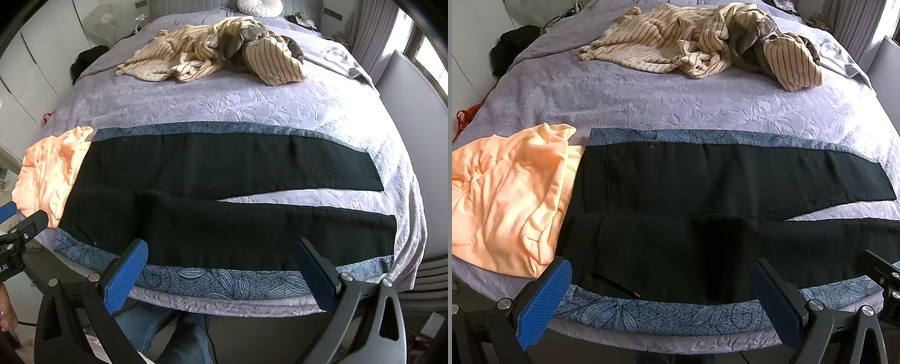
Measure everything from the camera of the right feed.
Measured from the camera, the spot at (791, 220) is 33.2 cm away.
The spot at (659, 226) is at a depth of 31.4 cm.
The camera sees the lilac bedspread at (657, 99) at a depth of 47.4 cm.
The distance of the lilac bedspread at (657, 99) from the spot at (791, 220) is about 38.4 cm.
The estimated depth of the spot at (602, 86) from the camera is 51.1 cm.
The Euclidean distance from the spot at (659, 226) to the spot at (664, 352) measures 20.1 cm.
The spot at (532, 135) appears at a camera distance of 39.7 cm.
